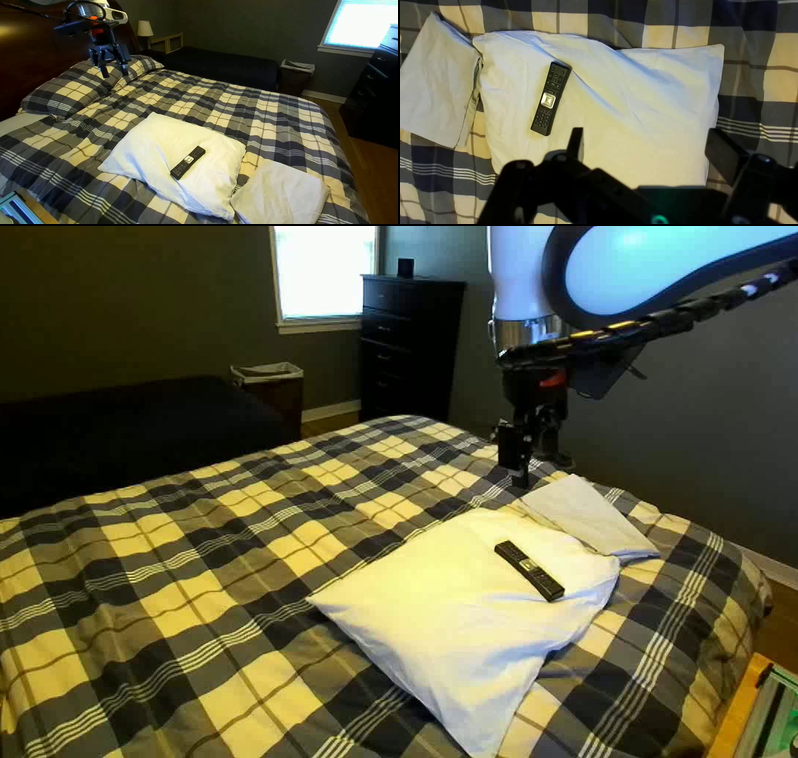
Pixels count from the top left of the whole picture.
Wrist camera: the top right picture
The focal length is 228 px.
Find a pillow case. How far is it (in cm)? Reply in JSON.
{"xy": [434, 81], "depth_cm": 71.9}
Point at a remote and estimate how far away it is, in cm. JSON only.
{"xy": [550, 99], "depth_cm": 56.4}
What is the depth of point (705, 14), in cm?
50.8
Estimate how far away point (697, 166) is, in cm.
52.3
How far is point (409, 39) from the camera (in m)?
0.713
